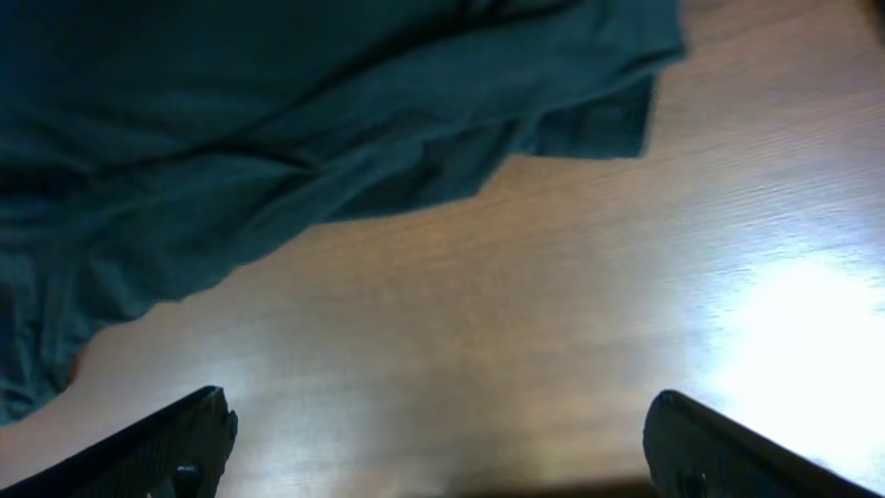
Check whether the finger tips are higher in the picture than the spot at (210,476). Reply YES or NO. YES.
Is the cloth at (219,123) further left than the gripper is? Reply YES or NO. YES.
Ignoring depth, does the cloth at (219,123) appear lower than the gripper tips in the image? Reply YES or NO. NO.
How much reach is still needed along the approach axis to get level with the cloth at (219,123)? ~26.2 centimeters.
